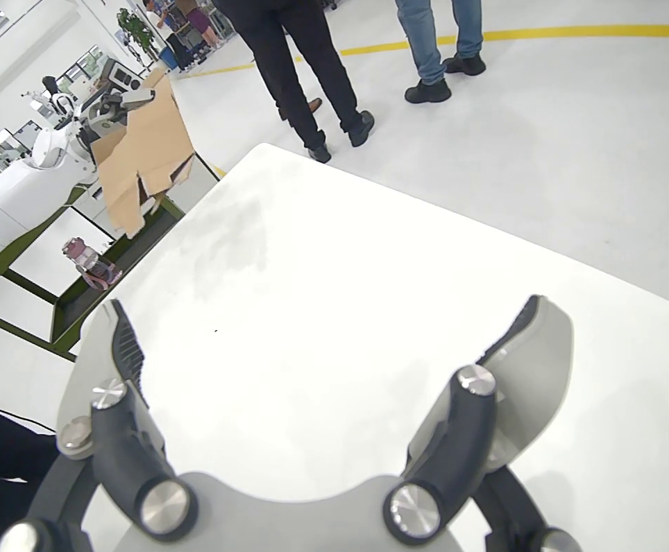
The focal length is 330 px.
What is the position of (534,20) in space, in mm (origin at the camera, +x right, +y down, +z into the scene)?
(1046, -1334, 1674)

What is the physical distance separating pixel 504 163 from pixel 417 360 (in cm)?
118.2

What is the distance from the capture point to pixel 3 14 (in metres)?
3.833

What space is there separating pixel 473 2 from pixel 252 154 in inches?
56.05

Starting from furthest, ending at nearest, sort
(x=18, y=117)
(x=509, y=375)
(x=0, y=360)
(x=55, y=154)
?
(x=18, y=117), (x=0, y=360), (x=55, y=154), (x=509, y=375)

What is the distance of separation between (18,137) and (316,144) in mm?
4911

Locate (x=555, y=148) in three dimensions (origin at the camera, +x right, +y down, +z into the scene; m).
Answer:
(0.765, -0.446, 1.159)

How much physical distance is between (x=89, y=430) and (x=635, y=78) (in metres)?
1.752

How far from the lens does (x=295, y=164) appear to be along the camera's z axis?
2.007ft

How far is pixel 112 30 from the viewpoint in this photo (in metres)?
4.467

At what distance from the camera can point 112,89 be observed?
1.639 ft

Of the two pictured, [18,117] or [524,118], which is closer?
[524,118]

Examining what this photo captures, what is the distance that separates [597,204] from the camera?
0.969m

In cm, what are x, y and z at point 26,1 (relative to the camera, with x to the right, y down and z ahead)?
(-452.7, -408.8, 399.1)

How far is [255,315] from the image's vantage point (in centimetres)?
43.8

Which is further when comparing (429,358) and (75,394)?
(429,358)

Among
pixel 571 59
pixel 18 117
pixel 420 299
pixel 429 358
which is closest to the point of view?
pixel 429 358

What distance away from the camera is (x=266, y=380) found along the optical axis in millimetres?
372

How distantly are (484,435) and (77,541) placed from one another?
0.285 feet

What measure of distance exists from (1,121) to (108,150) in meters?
5.802

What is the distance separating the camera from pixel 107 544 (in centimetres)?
34.4

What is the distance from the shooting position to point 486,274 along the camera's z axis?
1.040ft

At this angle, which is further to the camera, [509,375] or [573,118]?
[573,118]
